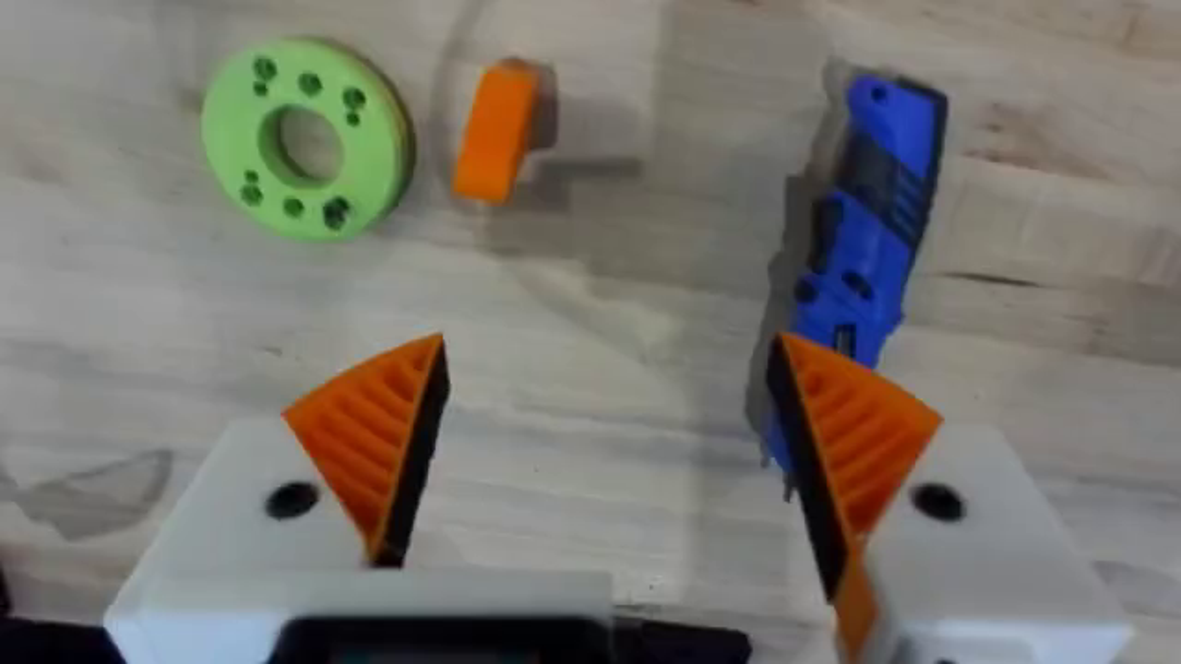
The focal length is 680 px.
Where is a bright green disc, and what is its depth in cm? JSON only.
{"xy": [288, 74], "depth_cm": 29.0}
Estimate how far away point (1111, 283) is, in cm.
35.7
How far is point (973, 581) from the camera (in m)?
0.088
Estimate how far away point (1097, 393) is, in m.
0.387
